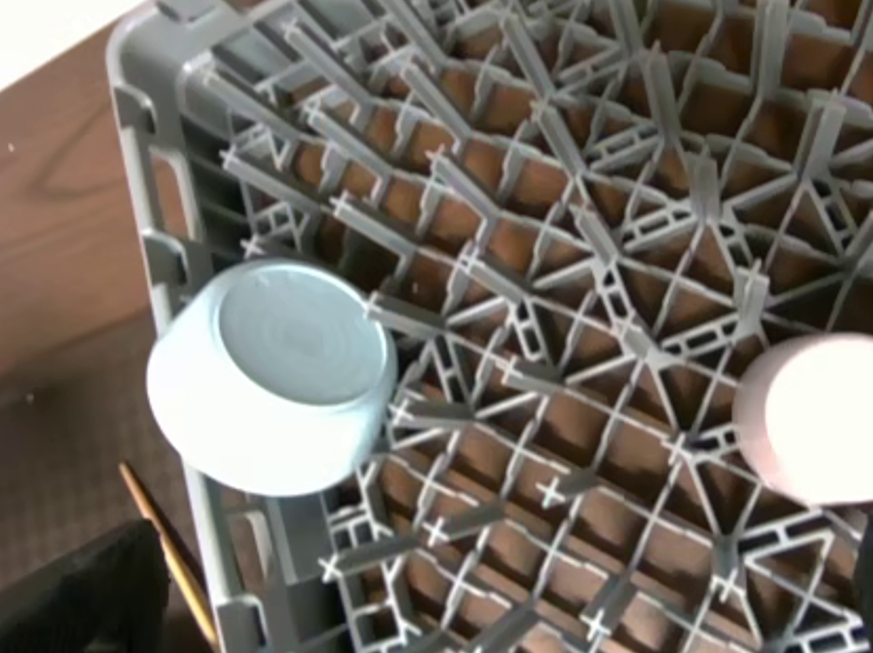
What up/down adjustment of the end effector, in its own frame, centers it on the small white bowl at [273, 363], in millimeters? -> The gripper should go 66 millimeters down.
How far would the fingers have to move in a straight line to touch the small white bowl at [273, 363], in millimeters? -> 225 millimeters away.
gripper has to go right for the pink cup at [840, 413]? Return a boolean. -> True
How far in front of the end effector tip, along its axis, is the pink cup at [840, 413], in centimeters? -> About 13.1 centimeters.
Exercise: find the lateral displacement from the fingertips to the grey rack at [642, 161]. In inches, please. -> 2.6 inches right.
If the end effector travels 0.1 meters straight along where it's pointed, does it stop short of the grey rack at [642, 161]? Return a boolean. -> True
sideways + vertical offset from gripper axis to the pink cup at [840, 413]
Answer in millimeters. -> Move 111 millimeters right and 55 millimeters down.
